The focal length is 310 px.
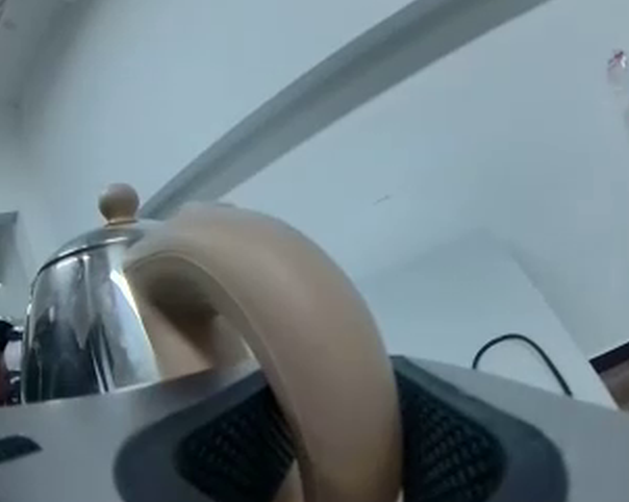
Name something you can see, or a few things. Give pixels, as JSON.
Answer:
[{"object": "curved tan handle", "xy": [303, 375]}]

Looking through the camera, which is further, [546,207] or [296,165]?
[296,165]

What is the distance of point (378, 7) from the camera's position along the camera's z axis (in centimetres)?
75.3

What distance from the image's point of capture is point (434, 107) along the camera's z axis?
900 millimetres

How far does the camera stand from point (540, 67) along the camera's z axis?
72.5 cm

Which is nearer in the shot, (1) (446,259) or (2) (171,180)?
(1) (446,259)

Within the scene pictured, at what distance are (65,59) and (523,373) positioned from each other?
2525 millimetres

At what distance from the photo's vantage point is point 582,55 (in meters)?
0.65

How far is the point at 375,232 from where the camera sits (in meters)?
1.11

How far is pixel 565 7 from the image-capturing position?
62.2 centimetres

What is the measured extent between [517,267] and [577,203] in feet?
1.79

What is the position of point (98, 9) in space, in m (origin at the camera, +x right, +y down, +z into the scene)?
(-1.255, -1.276, 1.267)

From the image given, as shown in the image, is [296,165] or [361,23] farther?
[296,165]

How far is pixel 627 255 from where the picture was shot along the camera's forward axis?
30.36 inches

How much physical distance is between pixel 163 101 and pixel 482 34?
1.28 meters

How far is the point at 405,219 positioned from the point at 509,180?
1.227 ft

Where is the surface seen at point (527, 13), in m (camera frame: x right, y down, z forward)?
(0.674, -0.736, 0.682)

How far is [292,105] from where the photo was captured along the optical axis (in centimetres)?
108.5
